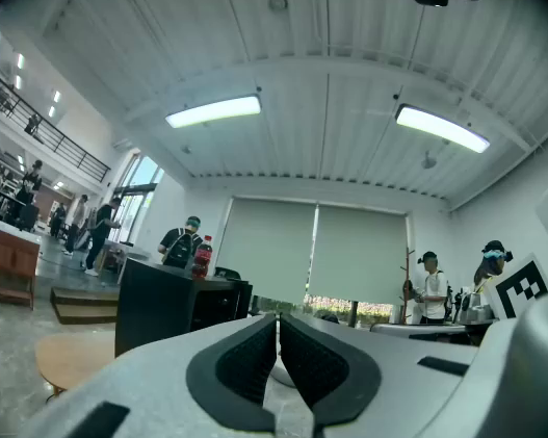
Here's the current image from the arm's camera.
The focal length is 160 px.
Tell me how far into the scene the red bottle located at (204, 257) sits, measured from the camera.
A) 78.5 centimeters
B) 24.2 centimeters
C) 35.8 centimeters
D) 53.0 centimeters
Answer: D
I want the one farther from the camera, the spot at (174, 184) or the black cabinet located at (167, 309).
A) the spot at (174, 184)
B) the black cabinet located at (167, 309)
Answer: A
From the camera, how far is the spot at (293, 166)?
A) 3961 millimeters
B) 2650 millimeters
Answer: B
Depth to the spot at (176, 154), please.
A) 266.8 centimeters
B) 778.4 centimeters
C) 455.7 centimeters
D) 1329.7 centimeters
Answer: A
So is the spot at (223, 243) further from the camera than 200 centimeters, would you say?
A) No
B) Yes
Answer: B
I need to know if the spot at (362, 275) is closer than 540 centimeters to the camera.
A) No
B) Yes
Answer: B
